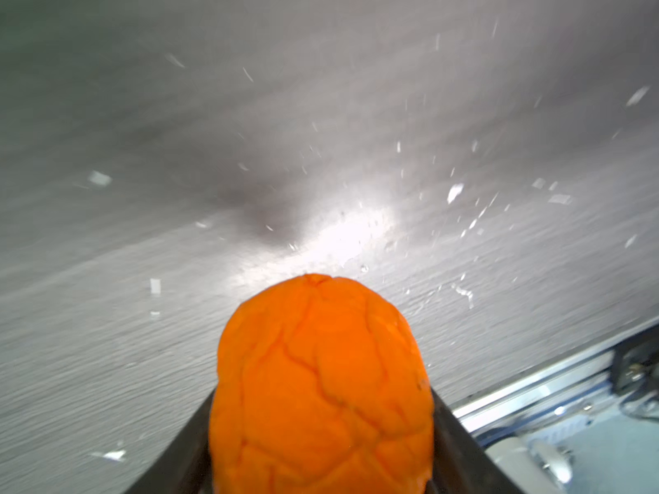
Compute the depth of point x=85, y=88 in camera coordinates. 10.8 cm from the camera.
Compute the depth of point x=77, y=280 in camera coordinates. 13.5 cm from the camera.
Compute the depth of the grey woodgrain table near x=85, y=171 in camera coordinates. 11.8 cm from the camera.
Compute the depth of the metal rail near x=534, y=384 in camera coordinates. 28.6 cm from the camera.
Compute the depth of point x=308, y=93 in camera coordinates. 13.2 cm from the camera.
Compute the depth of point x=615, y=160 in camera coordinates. 20.4 cm from the camera.
